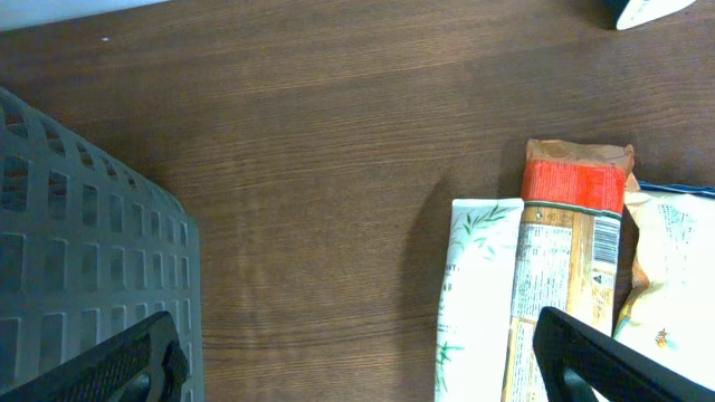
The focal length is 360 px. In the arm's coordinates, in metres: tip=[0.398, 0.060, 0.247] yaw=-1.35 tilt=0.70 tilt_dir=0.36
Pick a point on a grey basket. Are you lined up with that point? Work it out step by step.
Grey basket: pixel (78, 225)
Spot straight below the gripper: (389, 301)
Gap right in the picture ~ -0.167 m
Gap up in the picture ~ 0.044 m
Picture right, in the arm's axes = (cos(yaw), sin(yaw)) = (cos(-1.35), sin(-1.35)) = (0.219, -0.976)
Picture up, in the arm's axes = (-sin(yaw), cos(yaw)) = (0.976, 0.219)
Move = gap right * picture right + gap up * picture up = -0.167 * (0.219, -0.976) + 0.044 * (0.976, 0.219) = (0.006, 0.173) m
Target = tip + move = (0.398, 0.060) + (0.006, 0.173) = (0.404, 0.233) m
Length of the move = sqrt(0.006**2 + 0.173**2) = 0.173 m
Lined up (within 0.02 m)? 0.173 >= 0.02, so no
